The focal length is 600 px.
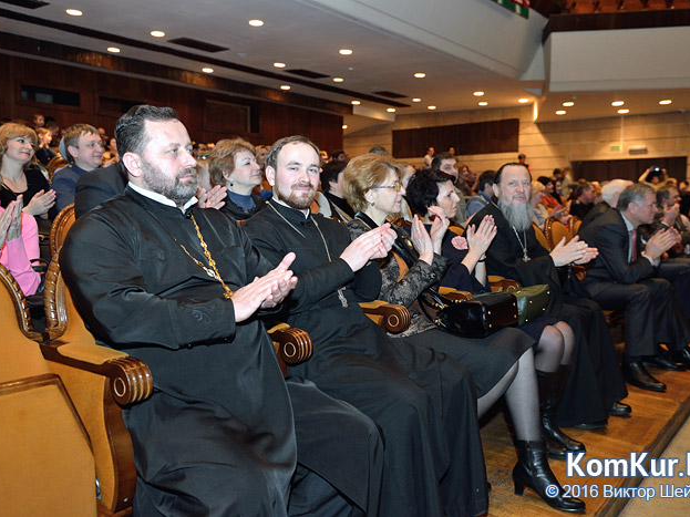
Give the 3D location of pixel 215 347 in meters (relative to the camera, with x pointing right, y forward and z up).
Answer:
(-0.36, 1.68, -0.25)

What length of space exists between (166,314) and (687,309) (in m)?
5.08

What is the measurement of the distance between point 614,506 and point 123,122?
2261 millimetres

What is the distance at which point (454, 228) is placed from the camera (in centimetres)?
367

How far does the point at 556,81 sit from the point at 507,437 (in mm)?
9599

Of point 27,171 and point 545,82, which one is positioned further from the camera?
point 545,82

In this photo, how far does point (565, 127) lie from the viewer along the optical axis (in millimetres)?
15087

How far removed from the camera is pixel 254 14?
7.99m

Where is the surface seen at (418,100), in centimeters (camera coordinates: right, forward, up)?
(175, 1425, 380)

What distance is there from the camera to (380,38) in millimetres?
8978

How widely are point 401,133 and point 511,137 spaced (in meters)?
3.07

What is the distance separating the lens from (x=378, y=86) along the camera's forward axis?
1269 centimetres

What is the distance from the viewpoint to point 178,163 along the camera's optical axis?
181 cm

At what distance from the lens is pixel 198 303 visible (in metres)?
1.58

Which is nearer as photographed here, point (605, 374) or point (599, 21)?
point (605, 374)

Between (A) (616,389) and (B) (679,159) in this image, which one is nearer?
(A) (616,389)

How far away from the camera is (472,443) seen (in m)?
2.07

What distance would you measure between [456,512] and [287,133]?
12378mm

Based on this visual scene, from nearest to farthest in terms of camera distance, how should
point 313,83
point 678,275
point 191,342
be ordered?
1. point 191,342
2. point 678,275
3. point 313,83

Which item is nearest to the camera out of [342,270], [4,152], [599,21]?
[342,270]

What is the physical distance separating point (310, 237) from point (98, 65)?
9185mm

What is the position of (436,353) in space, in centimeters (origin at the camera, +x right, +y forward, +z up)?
(34, 222, -36)

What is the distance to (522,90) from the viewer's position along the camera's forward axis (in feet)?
42.4
